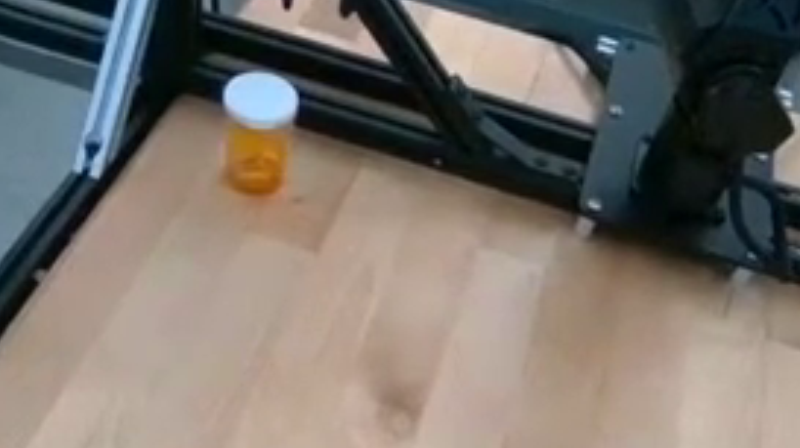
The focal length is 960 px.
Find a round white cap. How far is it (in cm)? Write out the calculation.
Position in the image: (259, 98)
Endpoints: (224, 101), (297, 101)
Size in the image = 297 - 224 = 73 px
True size ≈ 4.5 cm
Distance from the camera = focal length * true size / size in the image = 960 * 4.5 / 73 = 59.2 cm
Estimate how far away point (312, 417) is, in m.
0.53
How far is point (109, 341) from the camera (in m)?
0.55
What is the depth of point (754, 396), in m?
0.57
